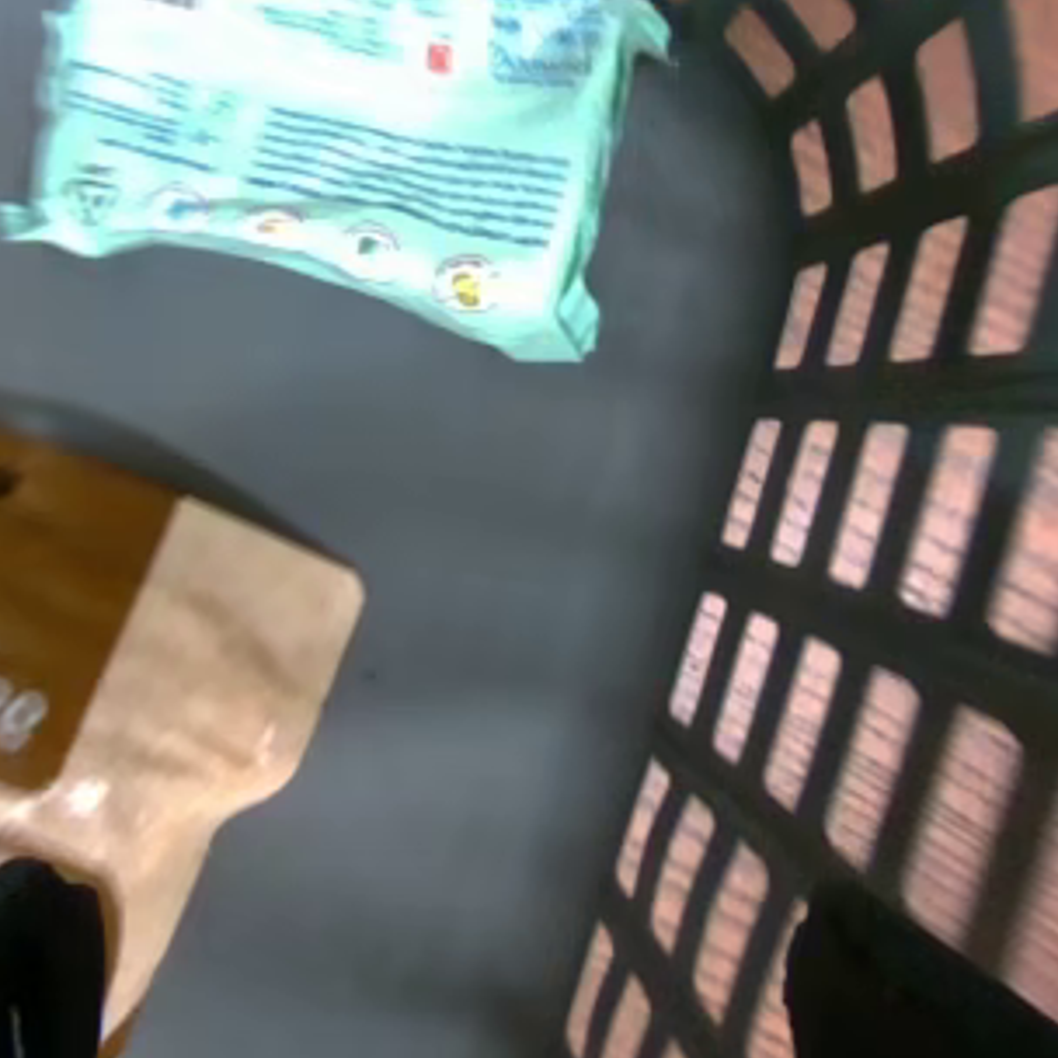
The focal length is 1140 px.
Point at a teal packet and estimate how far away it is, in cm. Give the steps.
Pixel: (335, 95)
Opposite edges: (54, 50), (602, 180)
Span in pixels = √((602 - 54)² + (180 - 50)²) = 563 px
Actual span ≈ 11.0 cm
Distance from the camera = focal length · actual span / span in pixels = 1140 · 11.0 / 563 = 22.3 cm
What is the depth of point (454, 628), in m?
0.247
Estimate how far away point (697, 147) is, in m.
0.237
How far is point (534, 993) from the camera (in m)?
0.252
